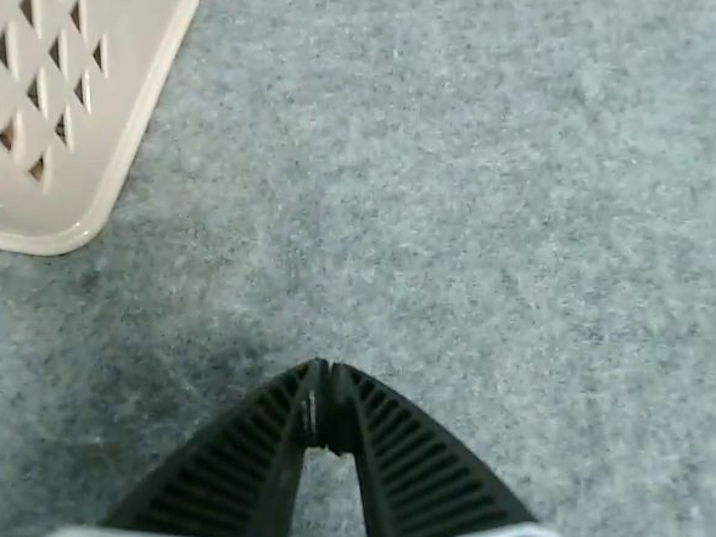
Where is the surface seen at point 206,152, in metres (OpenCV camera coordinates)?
(-0.055, -0.042, 0.201)

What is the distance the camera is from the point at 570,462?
0.502ft

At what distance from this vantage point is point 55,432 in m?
0.159

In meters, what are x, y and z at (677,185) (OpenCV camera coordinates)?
(0.112, -0.029, 0.192)

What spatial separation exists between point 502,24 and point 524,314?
129 millimetres

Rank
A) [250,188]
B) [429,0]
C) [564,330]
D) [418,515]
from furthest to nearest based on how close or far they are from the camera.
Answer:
[429,0] → [250,188] → [564,330] → [418,515]

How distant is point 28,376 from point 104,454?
35mm

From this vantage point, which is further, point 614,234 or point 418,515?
point 614,234

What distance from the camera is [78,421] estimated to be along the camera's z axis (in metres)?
0.160

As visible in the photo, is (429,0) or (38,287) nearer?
(38,287)

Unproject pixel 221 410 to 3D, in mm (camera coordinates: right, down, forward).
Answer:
(-40, 41, 160)

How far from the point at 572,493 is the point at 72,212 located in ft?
0.567

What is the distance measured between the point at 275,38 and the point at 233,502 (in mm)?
193

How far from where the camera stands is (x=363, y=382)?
0.118m

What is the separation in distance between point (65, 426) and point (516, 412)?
0.130 meters

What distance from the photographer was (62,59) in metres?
0.163

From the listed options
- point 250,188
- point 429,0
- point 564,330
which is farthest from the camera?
point 429,0

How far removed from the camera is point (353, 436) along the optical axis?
110 millimetres

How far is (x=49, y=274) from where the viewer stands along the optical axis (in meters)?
0.180

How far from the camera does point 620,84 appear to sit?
0.212m

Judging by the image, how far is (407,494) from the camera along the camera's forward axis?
0.086 meters

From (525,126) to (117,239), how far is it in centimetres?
15.0

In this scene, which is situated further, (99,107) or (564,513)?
(99,107)
